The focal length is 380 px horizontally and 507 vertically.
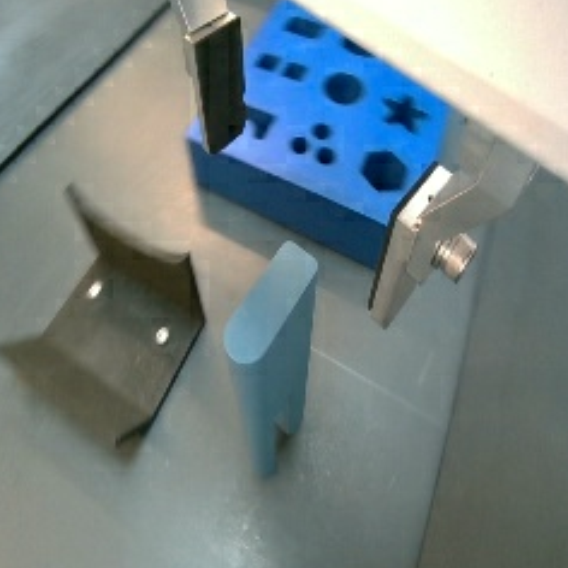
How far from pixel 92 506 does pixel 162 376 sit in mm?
83

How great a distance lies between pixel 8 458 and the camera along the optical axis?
282mm

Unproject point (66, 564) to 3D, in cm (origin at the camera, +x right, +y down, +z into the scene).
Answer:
(-14.8, 14.3, 25.3)

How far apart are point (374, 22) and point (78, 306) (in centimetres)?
32.5

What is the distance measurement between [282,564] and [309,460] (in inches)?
2.18

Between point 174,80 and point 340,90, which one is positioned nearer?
point 340,90

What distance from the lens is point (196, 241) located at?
1.215ft

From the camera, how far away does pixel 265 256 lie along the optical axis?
0.364 meters

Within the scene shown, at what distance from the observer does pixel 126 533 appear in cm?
26.1

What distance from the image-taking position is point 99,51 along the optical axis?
1.592ft

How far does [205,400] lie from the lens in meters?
0.302

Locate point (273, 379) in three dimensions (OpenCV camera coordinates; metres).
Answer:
(-0.005, 0.034, 0.182)

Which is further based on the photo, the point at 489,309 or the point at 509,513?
the point at 489,309

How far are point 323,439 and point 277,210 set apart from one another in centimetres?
16.7

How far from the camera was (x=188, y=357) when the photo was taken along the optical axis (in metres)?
0.318

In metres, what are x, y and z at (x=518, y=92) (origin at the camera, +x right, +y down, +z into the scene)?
(0.044, -0.027, 0.070)

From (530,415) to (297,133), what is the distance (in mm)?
257

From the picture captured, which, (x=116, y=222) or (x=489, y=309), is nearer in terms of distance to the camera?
(x=489, y=309)

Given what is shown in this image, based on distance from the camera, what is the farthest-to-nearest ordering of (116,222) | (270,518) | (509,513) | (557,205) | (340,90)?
(340,90)
(116,222)
(557,205)
(270,518)
(509,513)

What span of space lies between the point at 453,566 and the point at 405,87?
33.0 centimetres

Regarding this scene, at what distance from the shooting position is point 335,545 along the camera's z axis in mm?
259

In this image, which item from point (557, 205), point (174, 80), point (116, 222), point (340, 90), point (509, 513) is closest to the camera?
point (509, 513)

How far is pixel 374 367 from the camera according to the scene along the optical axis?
1.033ft
